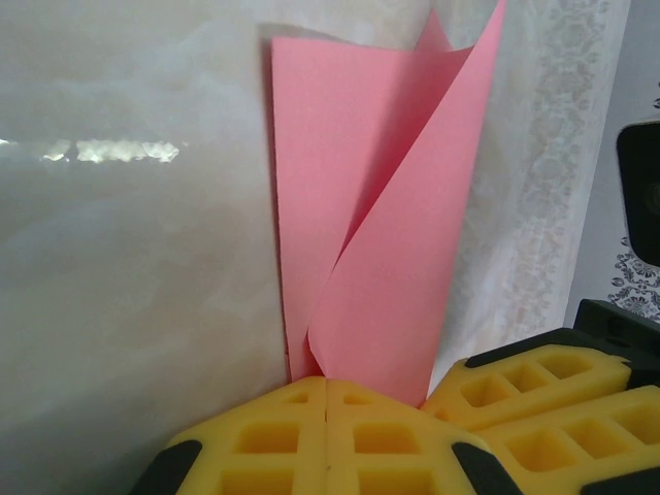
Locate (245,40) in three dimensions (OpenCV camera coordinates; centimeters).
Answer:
(-1.2, -3.3, 6.3)

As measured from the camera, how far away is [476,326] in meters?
0.20

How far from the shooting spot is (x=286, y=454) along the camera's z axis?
6.0 centimetres

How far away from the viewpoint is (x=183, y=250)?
63 mm

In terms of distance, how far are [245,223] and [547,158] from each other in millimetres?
240

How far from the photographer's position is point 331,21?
3.05 inches

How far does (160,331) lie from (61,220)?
0.02 metres

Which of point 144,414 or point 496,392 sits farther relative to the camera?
point 496,392

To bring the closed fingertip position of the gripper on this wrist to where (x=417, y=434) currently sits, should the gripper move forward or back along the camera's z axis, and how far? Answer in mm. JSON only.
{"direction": "back", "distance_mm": 27}

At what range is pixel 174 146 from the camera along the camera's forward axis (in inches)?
2.28

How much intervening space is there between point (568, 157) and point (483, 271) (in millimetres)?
182

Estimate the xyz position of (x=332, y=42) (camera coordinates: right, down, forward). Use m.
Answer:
(0.002, -0.040, 0.078)

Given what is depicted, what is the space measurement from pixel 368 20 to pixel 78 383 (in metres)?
0.09

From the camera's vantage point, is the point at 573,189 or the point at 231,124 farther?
the point at 573,189

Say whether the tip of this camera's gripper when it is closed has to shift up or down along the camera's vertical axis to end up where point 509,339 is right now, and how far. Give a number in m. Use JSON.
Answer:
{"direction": "down", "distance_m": 0.025}

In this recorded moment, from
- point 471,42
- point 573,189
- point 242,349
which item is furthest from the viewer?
point 573,189

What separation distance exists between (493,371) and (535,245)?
205mm

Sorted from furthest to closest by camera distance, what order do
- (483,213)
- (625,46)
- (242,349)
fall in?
(625,46)
(483,213)
(242,349)

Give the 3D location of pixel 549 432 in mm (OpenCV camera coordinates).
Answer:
(42, 34, 75)

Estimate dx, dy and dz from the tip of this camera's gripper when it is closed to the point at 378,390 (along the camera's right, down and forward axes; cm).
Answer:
(1.3, 0.0, 0.6)

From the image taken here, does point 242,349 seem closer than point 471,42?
Yes

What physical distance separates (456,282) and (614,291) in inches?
21.60

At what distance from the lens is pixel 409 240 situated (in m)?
0.10

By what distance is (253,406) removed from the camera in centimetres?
7.5

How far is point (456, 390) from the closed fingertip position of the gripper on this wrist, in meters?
0.03

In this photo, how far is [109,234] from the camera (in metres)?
0.05

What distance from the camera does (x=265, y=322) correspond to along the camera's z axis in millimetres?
80
